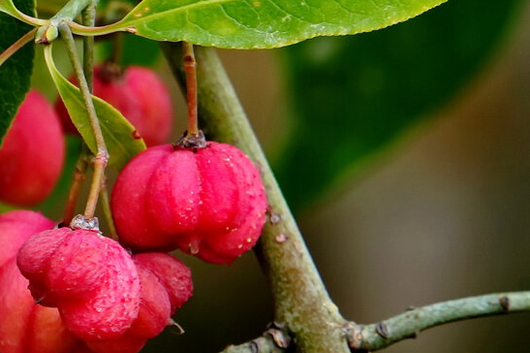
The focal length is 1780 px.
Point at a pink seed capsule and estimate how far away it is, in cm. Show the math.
Pixel: (191, 202)
Edge pixels: (113, 198), (266, 206)
Span in pixels = sqrt((266 - 113)**2 + (206 - 198)**2) = 153 px
Real span ~ 1.3 cm
Depth = focal length * real span / span in pixels = 1780 * 1.3 / 153 = 15.1 cm
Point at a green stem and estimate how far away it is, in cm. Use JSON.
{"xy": [290, 264], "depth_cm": 15.7}
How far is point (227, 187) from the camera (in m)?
0.153
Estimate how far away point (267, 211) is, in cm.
15.9
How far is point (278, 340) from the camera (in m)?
0.155
